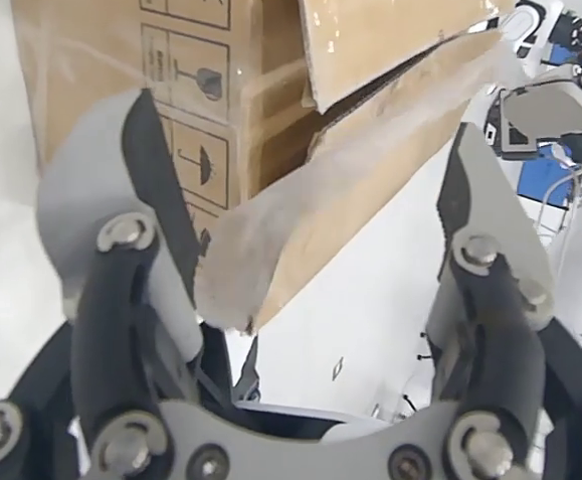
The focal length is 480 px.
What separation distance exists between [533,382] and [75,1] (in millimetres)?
223

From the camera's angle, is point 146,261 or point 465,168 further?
point 465,168

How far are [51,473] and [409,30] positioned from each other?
21.4 cm

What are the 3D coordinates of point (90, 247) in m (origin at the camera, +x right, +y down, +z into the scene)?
(-0.037, 0.001, 0.092)

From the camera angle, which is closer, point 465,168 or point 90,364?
point 90,364

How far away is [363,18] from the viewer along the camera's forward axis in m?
0.178

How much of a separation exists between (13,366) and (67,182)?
295mm

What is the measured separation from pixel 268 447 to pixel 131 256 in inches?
1.55

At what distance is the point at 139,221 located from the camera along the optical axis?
0.092 metres

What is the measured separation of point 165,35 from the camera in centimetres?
17.9

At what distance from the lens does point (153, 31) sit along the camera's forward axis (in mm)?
182

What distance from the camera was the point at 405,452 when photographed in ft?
0.227

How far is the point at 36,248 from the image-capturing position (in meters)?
0.316

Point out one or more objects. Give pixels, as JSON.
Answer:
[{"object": "tape strip", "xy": [350, 164]}]

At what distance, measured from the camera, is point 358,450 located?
0.068m

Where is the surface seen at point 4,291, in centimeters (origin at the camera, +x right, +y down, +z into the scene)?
(-17.6, 3.1, 31.1)

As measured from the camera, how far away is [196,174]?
20.7 centimetres
